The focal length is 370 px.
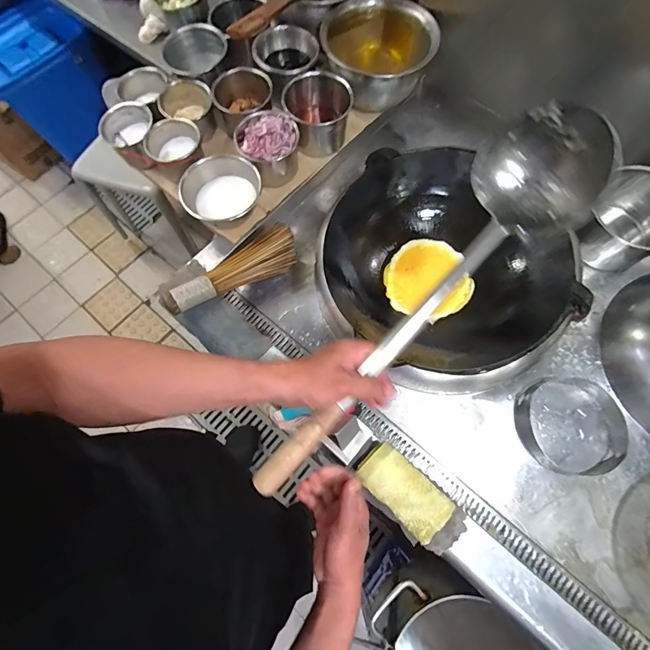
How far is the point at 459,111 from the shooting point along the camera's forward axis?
3.542 ft

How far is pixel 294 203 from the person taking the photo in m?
0.890

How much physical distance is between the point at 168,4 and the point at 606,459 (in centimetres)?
143.1

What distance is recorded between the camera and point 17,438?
1.041 meters

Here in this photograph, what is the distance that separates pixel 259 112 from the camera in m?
0.819

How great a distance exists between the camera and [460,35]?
93.2 centimetres

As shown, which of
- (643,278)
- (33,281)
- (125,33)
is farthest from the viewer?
(33,281)

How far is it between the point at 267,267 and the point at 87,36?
1.227 meters

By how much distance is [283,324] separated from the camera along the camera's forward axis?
0.814 metres

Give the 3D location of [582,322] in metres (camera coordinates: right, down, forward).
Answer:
(0.559, -0.006, 0.794)

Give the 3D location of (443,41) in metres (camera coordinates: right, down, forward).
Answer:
(0.305, -0.726, 0.937)

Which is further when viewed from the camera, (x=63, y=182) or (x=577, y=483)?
(x=63, y=182)

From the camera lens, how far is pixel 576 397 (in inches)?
29.39

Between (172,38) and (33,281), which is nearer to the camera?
(172,38)

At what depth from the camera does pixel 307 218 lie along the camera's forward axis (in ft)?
2.967

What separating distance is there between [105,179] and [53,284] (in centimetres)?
67.2

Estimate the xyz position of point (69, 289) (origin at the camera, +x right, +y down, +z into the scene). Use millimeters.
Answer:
(-1150, -159, 1648)

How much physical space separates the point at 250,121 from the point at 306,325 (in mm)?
468

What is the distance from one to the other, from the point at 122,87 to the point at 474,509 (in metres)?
1.195

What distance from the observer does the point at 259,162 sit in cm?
80.3

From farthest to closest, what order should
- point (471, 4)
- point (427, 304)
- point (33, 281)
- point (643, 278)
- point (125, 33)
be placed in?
point (33, 281), point (125, 33), point (471, 4), point (643, 278), point (427, 304)

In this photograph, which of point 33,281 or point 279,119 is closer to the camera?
point 279,119

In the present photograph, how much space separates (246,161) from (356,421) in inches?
22.87
